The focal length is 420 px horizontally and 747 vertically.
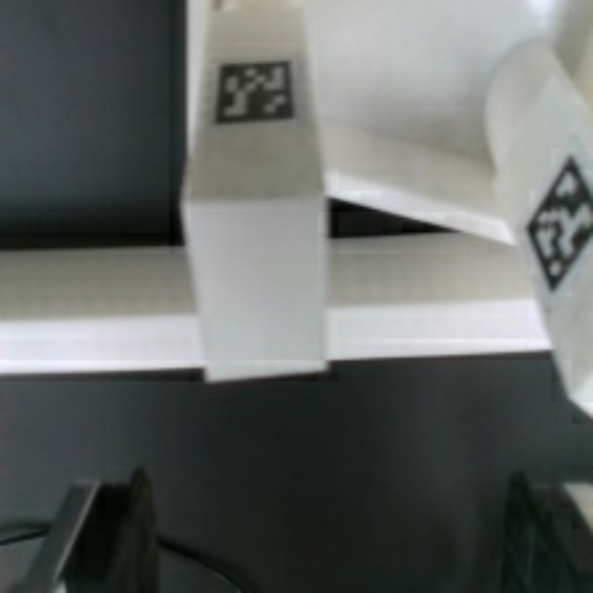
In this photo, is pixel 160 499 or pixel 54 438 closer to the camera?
pixel 54 438

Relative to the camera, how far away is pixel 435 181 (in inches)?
7.25

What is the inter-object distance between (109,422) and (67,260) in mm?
80

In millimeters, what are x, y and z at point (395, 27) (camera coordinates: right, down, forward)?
(40, -62, 176)

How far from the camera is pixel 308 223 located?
0.298 feet

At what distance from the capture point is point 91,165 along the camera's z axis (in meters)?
0.20

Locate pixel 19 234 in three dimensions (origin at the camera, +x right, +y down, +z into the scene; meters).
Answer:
(-0.141, -0.016, 0.211)

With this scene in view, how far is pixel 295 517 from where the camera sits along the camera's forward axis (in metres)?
0.31

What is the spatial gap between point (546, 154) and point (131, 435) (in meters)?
0.25

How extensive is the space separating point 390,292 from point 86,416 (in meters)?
0.19

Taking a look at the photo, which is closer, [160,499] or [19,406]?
[19,406]

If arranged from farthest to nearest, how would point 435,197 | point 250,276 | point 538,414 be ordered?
1. point 538,414
2. point 435,197
3. point 250,276

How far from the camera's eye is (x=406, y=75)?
18.3cm

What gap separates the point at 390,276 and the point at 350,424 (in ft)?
0.29

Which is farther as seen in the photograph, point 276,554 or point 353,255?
point 276,554

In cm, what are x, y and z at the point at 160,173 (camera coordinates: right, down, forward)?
(-6.7, -3.2, 20.0)

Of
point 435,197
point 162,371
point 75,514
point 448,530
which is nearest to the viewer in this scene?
point 75,514

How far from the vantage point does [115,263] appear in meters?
0.21

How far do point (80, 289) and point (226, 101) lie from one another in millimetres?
128

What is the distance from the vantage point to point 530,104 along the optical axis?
0.17 m

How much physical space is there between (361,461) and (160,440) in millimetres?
135

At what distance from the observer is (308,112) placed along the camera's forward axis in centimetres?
10.6

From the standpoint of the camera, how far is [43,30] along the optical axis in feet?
0.57
